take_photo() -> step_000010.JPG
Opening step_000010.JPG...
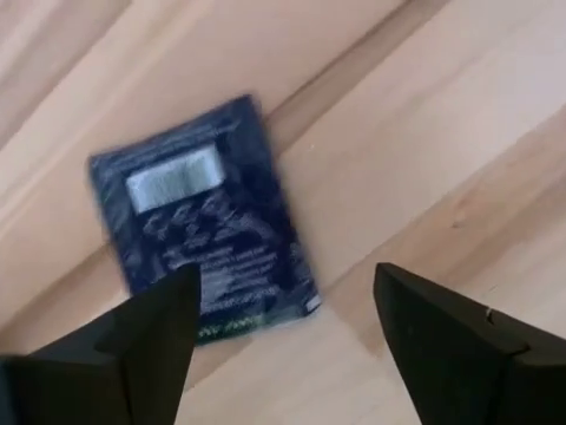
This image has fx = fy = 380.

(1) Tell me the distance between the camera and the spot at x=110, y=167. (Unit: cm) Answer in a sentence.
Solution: It's 12.4 centimetres away.
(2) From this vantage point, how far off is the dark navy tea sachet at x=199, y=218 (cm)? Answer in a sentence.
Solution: Its depth is about 12.4 centimetres.
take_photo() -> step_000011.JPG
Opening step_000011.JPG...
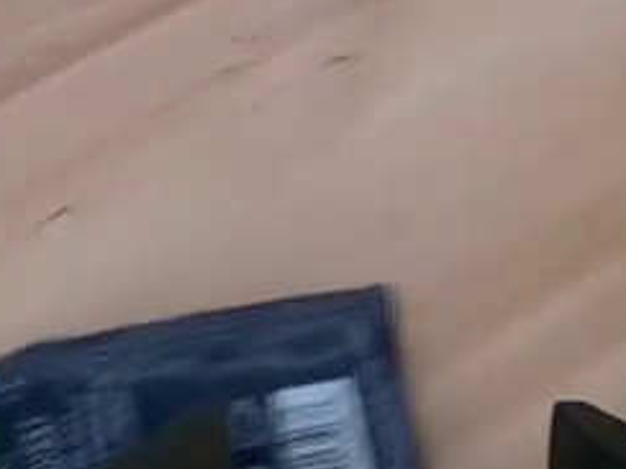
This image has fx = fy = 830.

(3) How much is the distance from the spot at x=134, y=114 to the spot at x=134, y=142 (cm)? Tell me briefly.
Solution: Straight line: 0.6 centimetres.
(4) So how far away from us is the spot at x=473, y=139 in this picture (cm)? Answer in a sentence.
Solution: That's 15.9 centimetres.
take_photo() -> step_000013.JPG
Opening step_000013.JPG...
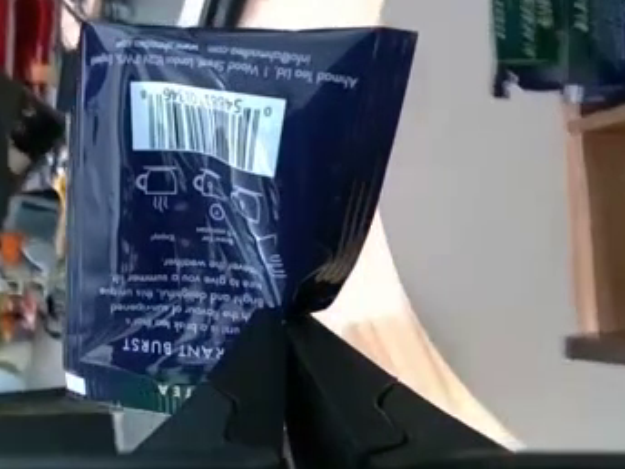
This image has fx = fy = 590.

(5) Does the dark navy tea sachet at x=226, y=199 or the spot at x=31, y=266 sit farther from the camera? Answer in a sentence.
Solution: The spot at x=31, y=266 is the farther one.
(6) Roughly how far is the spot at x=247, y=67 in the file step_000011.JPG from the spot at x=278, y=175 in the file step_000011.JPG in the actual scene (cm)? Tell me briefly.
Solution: About 2.4 centimetres, straight-line.
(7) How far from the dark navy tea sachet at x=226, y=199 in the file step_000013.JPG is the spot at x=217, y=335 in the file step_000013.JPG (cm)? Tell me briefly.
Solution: Approximately 2.5 centimetres.
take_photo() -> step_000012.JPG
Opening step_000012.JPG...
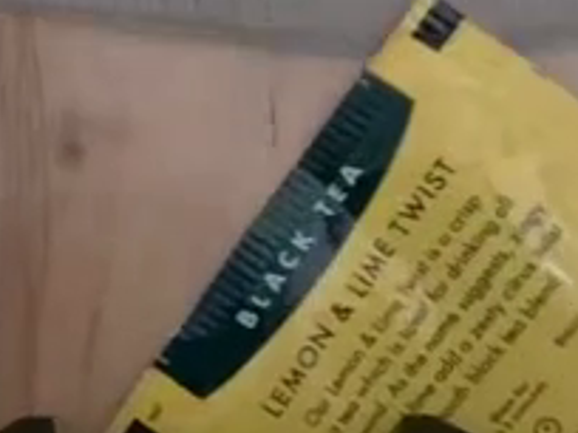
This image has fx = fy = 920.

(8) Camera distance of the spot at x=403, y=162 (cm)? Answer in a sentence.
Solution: I'd say 11.1 centimetres.
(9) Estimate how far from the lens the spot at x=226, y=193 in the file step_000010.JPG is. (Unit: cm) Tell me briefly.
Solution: Depth: 12.2 centimetres.
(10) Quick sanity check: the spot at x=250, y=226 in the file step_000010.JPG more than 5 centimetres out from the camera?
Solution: Yep
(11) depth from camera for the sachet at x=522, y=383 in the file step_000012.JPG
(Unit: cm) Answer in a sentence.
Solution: That's 11.0 centimetres.
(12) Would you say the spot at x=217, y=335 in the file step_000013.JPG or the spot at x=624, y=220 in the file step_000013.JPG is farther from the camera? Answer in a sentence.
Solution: I'd go with the spot at x=624, y=220 in the file step_000013.JPG.
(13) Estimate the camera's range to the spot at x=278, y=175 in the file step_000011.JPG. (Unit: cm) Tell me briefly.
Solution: Somewhere near 15.5 centimetres.
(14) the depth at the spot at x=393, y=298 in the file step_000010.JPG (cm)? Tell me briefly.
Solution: Roughly 9.5 centimetres from the viewpoint.
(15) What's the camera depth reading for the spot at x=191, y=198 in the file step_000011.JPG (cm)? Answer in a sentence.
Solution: Its depth is about 15.2 centimetres.
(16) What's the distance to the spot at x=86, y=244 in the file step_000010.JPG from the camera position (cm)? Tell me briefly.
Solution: Roughly 13.3 centimetres from the viewpoint.
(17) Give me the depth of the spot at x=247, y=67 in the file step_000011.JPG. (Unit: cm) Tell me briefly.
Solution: Estimated at 16.3 centimetres.
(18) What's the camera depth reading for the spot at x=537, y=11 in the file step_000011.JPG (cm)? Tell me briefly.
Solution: About 17.0 centimetres from the camera.
